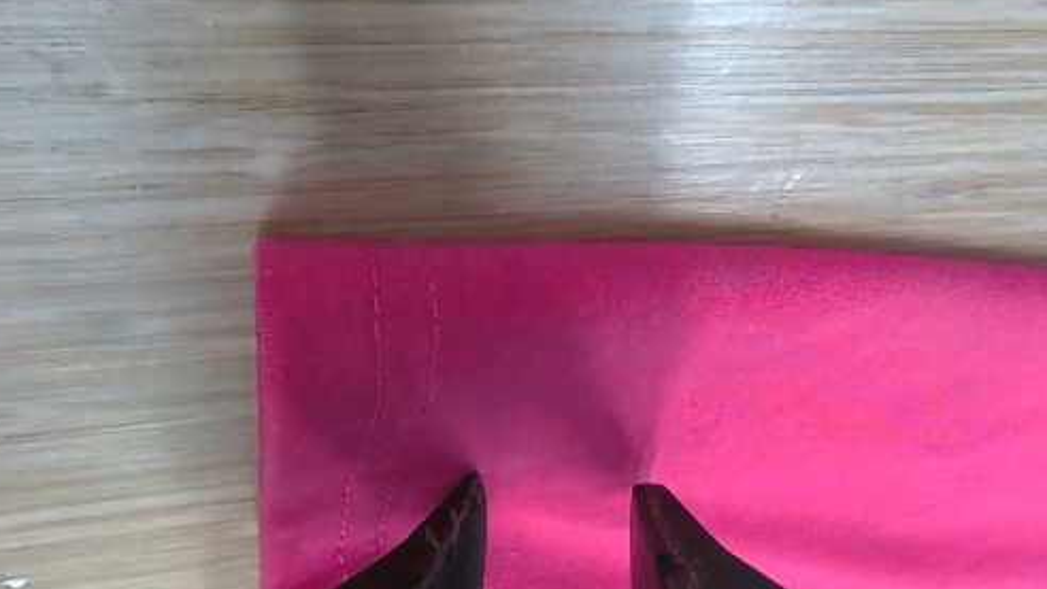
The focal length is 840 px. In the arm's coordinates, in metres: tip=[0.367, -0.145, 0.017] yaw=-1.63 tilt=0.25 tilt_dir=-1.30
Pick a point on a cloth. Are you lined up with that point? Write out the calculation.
Cloth: at (903, 432)
Spot straight below the gripper: (559, 484)
Gap right in the picture ≈ 0.068 m
Gap up in the picture ≈ -0.001 m
Picture right, in the arm's axes = (cos(yaw), sin(yaw)) = (cos(-1.63), sin(-1.63)) = (-0.059, -0.998)
Picture up, in the arm's axes = (-sin(yaw), cos(yaw)) = (0.998, -0.059)
Move = gap right * picture right + gap up * picture up = 0.068 * (-0.059, -0.998) + (-0.001) * (0.998, -0.059) = (-0.005, -0.068) m
New position = tip + move = (0.367, -0.145) + (-0.005, -0.068) = (0.362, -0.213) m
Distance to move = sqrt((-0.005)^2 + (-0.068)^2) = 0.068 m
Lined up (within 0.02 m)? 0.068 >= 0.02, so no
